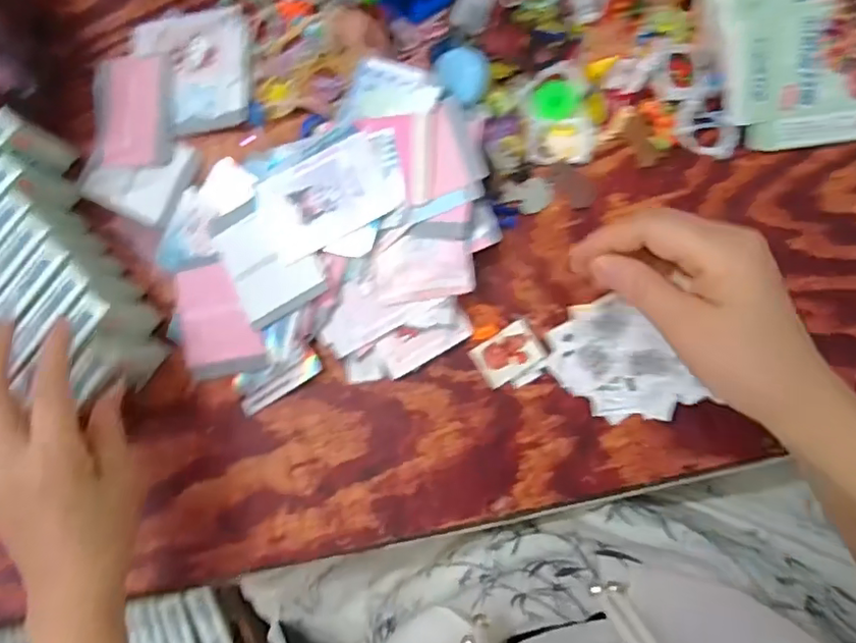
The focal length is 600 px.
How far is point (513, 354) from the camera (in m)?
0.401
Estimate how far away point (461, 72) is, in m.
0.403
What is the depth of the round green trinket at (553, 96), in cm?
41.2
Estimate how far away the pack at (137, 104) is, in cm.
46.6
